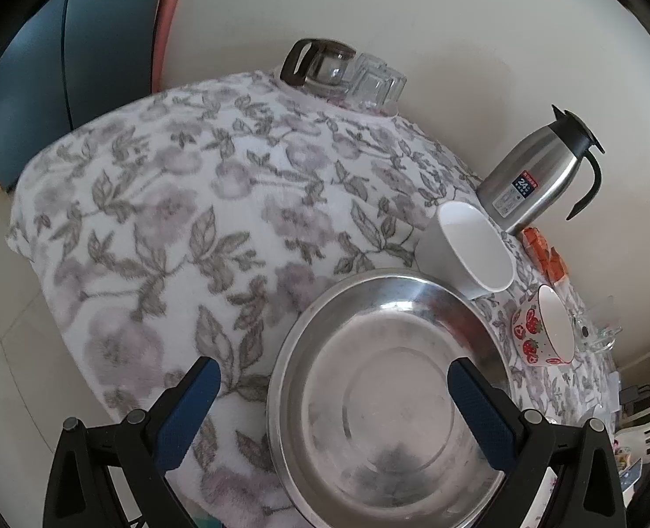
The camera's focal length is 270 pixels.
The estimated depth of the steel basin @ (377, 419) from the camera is 18.1 centimeters.
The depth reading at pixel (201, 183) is 24.6 centimeters.
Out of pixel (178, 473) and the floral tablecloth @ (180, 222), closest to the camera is pixel (178, 473).
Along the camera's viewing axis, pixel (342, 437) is 16.6 centimeters out.
